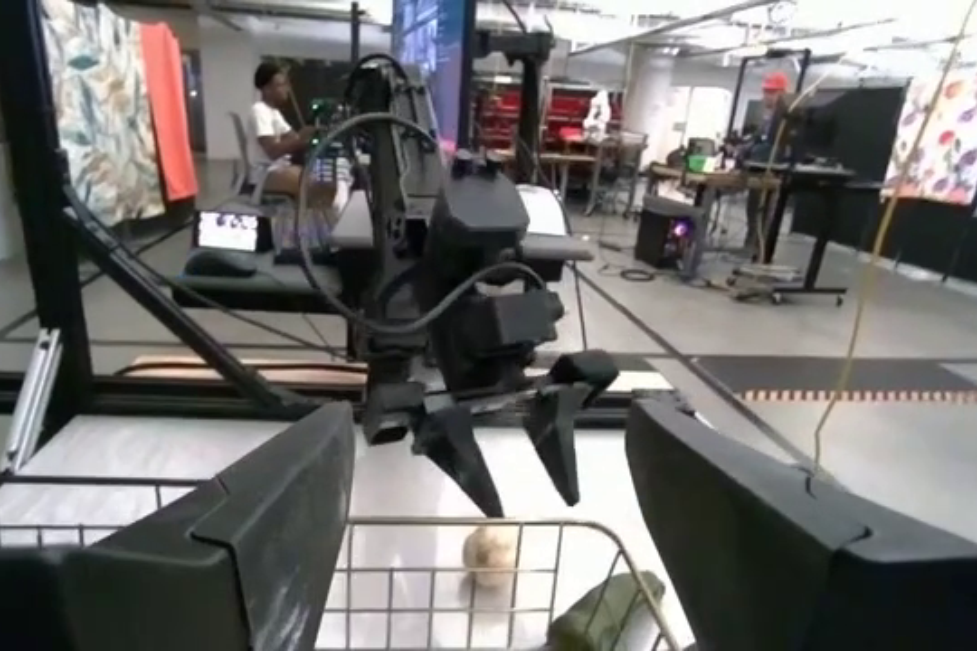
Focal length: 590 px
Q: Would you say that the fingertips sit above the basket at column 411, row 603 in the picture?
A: Yes.
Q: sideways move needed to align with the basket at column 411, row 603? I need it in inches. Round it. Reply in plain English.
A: The side offset from the fingertips to the basket at column 411, row 603 works out to 1 inch left.
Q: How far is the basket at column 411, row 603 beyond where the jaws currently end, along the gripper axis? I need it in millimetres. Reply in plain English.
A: The fingertips would draw even with the basket at column 411, row 603 after a forward move of 252 millimetres.
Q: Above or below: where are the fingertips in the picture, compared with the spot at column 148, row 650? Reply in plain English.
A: In the picture, the fingertips are above the spot at column 148, row 650.
